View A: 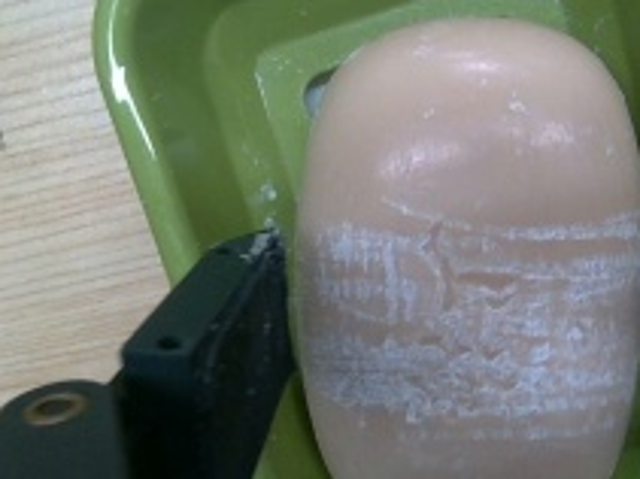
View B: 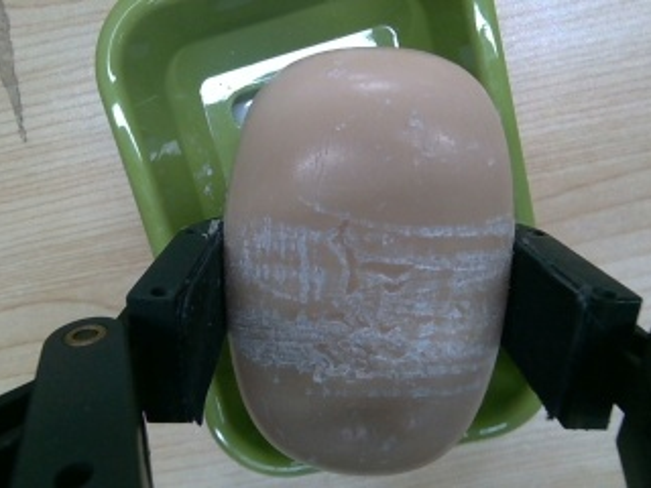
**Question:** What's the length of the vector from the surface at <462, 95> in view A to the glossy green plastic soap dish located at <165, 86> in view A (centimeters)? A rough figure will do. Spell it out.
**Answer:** Five centimetres

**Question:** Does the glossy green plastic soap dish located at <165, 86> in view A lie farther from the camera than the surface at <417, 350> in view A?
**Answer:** Yes

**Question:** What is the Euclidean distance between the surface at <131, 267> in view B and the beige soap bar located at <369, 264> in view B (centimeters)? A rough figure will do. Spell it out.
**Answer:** Eleven centimetres

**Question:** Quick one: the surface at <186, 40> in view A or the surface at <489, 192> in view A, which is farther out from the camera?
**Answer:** The surface at <186, 40> in view A

